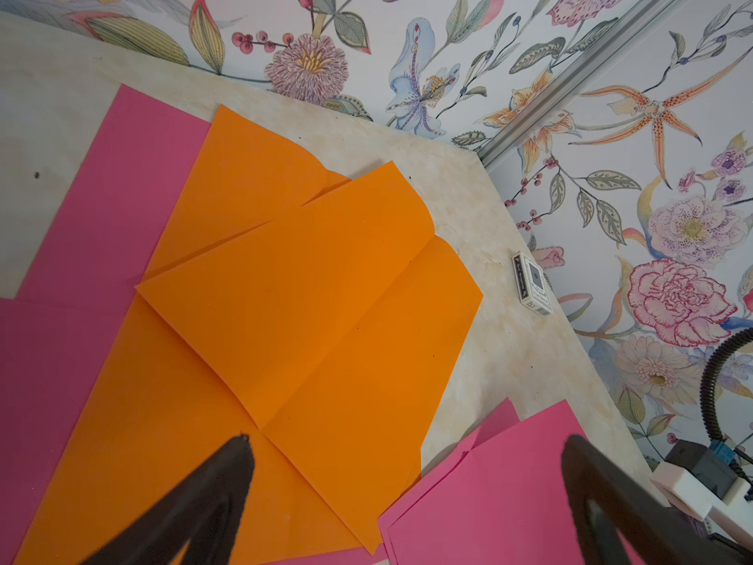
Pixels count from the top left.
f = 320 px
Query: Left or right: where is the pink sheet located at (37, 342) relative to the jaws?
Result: Left
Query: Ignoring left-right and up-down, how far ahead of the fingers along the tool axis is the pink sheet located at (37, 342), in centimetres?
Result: ~5.6 centimetres
